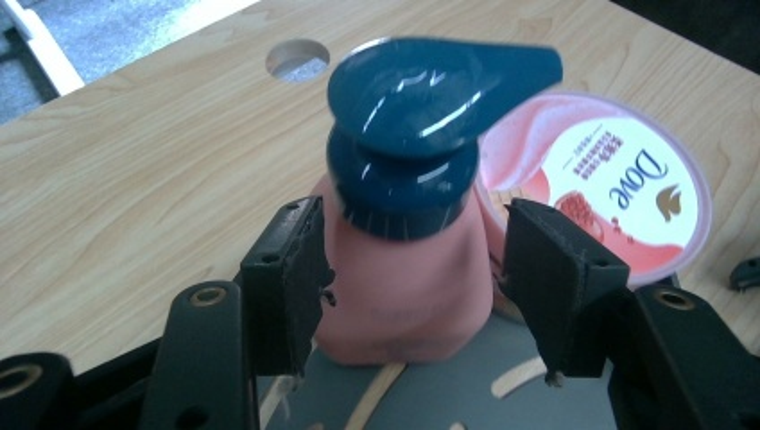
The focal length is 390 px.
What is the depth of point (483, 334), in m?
0.198
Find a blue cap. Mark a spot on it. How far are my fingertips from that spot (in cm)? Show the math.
Where the fingertips would meet: pixel (413, 241), depth ≈ 11.4 cm
Blue cap: pixel (420, 92), depth ≈ 8.1 cm
Forward = object depth - fingertip depth = 8.1 - 11.4 = -3.3 cm
Right of the fingertips ≈ -0.1 cm
Down from the fingertips ≈ -3.3 cm
Straight-line distance = √(forward² + right² + down²) = √((-3.3)² + (-0.1)² + (-3.3)²) = 4.7 cm
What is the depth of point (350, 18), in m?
0.326
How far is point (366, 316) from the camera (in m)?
0.123
